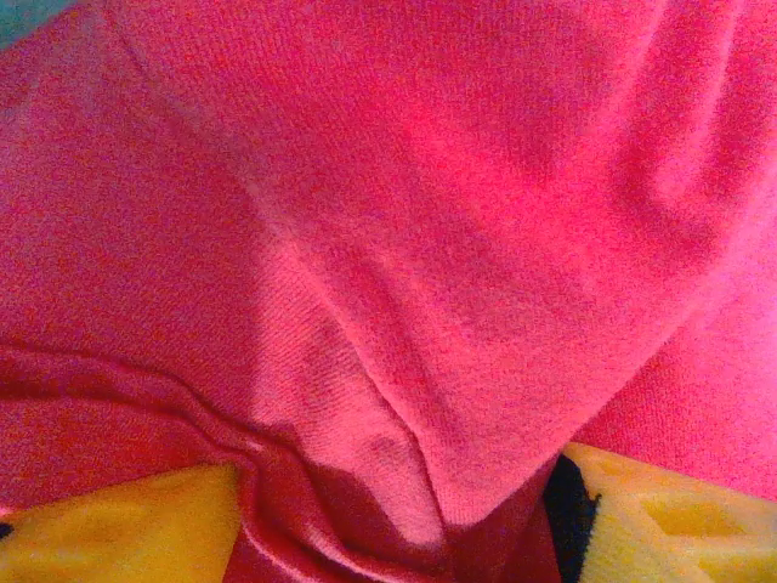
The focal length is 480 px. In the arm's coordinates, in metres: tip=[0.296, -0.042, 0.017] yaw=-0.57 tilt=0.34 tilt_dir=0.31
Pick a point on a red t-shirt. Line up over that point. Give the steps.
Red t-shirt: at (400, 242)
Spot straight below the gripper: (388, 469)
Gap right in the picture ≈ 0.001 m
Gap up in the picture ≈ 0.045 m
Picture right, in the arm's axes = (cos(yaw), sin(yaw)) = (cos(-0.57), sin(-0.57)) = (0.842, -0.540)
Picture up, in the arm's axes = (-sin(yaw), cos(yaw)) = (0.540, 0.842)
Move = gap right × picture right + gap up × picture up = 0.001 × (0.842, -0.540) + 0.045 × (0.540, 0.842) = (0.025, 0.037) m
Goal = tip + move = (0.296, -0.042) + (0.025, 0.037) = (0.321, -0.005) m
Distance to move = √(0.025² + 0.037²) = 0.045 m
Lined up to begin with (within 0.02 m)? 0.045 ≥ 0.02, so no
